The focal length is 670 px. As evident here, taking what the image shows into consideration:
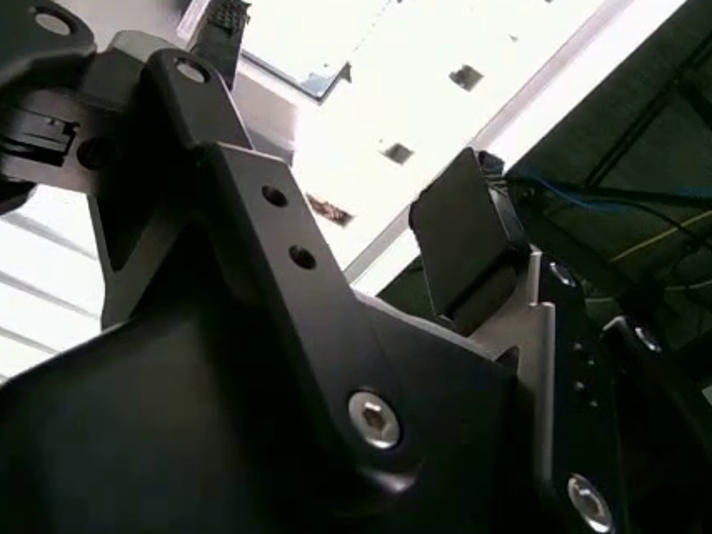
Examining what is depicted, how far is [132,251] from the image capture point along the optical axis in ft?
0.365

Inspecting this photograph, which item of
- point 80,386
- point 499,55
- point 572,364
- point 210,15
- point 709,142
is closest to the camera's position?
point 80,386

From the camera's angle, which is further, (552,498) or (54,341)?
(54,341)

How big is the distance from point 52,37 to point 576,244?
4.448 ft

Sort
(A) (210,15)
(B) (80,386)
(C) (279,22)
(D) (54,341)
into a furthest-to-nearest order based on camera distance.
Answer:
1. (D) (54,341)
2. (C) (279,22)
3. (A) (210,15)
4. (B) (80,386)

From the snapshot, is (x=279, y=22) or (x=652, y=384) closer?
(x=652, y=384)

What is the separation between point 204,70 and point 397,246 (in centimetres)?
19.2

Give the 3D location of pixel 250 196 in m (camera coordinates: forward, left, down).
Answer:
(0.088, 0.014, -0.009)

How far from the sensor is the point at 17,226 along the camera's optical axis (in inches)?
10.76

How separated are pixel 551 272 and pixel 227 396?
0.256 feet

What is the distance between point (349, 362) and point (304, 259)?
0.018 metres

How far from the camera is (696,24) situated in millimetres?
1064

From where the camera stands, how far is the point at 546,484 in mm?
79

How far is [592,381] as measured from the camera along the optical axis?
0.103 metres

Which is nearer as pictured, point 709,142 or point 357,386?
point 357,386

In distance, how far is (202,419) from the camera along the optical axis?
6.9 cm

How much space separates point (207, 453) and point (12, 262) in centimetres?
27.1

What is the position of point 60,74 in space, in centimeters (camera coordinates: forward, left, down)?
(9.6, 4.5, -2.9)

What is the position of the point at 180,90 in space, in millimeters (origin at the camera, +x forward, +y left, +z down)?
(104, 28, -28)

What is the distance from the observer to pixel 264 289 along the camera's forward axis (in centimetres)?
7.7

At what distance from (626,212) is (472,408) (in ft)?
4.397

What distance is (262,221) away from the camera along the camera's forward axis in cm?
8.5

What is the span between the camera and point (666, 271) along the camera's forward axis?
1454 millimetres
